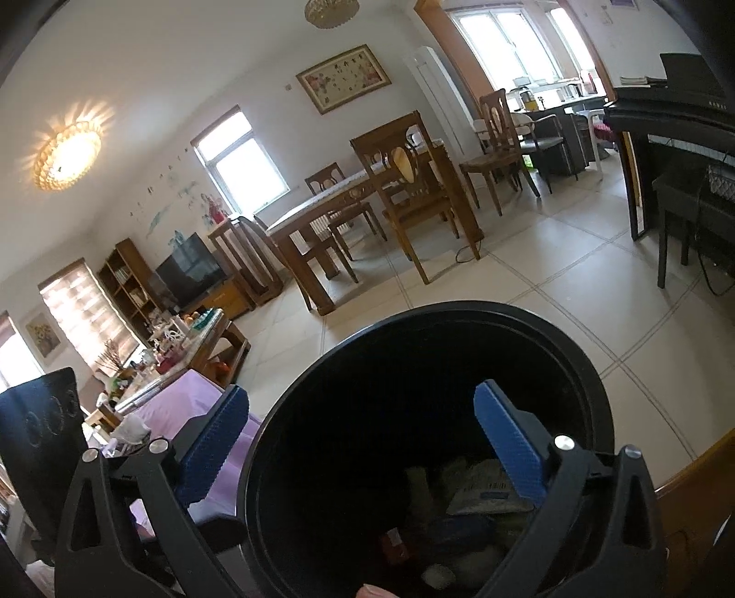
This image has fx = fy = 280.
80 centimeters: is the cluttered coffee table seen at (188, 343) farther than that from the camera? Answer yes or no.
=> Yes.
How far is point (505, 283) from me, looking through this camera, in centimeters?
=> About 135 centimeters.
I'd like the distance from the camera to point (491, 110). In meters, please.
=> About 1.80 meters.
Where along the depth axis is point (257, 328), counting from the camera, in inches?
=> About 109 inches.
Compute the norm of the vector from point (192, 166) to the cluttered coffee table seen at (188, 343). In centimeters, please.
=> About 246 centimeters.
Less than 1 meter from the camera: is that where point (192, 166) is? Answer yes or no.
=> No.
